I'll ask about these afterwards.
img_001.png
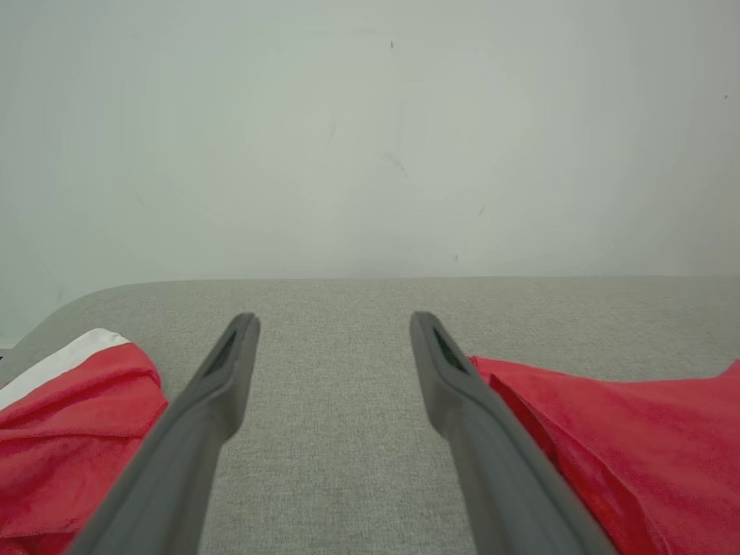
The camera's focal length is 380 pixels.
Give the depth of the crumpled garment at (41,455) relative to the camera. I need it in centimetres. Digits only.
15.8
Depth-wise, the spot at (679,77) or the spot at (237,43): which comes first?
spot at (237,43)
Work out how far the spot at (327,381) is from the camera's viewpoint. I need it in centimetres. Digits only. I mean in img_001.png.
27.4
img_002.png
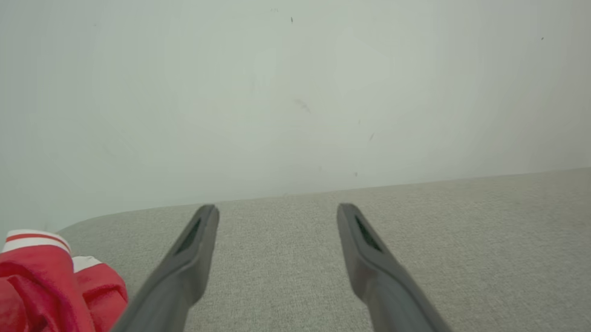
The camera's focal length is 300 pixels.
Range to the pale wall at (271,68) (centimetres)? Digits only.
61.4
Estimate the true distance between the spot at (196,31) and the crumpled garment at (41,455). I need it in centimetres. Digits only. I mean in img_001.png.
56.7
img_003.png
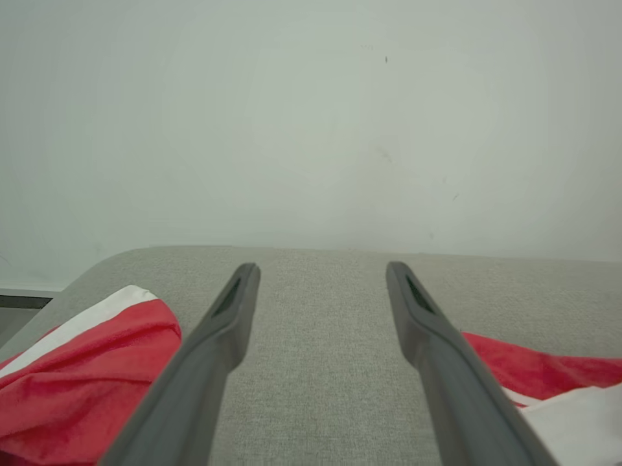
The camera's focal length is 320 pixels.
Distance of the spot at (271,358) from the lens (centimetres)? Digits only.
25.6
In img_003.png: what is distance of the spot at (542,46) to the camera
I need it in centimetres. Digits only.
54.1
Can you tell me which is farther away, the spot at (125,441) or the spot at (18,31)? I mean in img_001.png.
spot at (18,31)
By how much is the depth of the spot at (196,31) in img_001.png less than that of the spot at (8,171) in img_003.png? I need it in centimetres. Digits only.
14.2
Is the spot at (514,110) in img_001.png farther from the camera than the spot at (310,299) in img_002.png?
yes
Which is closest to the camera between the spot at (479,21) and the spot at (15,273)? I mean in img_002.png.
spot at (15,273)
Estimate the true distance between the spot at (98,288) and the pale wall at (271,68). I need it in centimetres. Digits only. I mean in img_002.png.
50.6
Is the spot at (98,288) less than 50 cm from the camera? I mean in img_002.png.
yes
